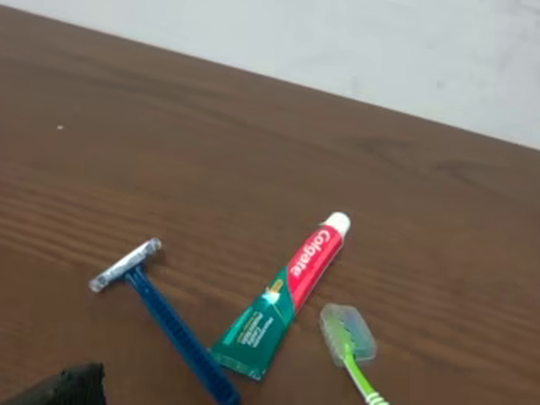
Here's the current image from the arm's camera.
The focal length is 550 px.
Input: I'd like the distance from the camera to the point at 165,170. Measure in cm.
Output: 45.0
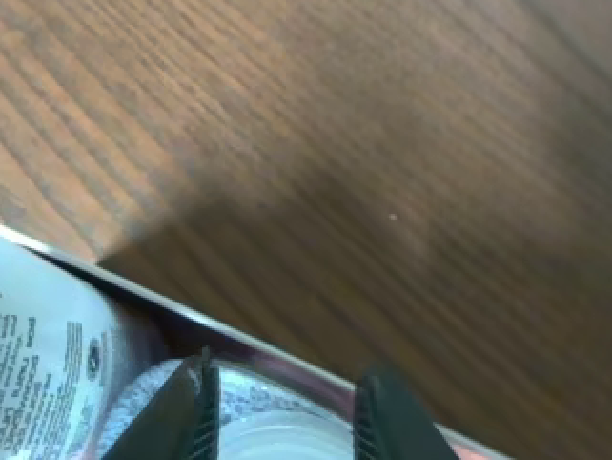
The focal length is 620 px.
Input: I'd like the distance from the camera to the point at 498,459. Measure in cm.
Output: 23.4
